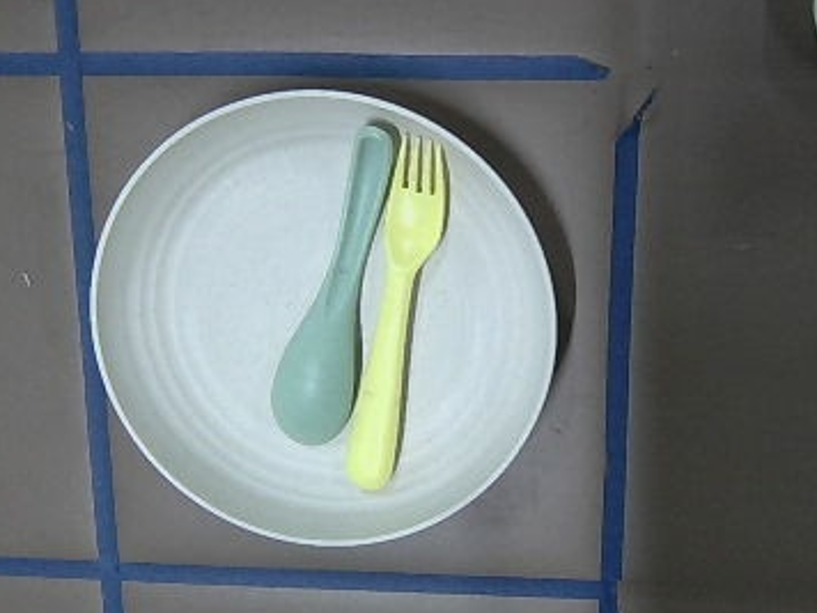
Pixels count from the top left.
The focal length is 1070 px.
Teleop here, how wide is the plate at (219, 230) so I can set the jaws? A rough figure will do.
204 mm
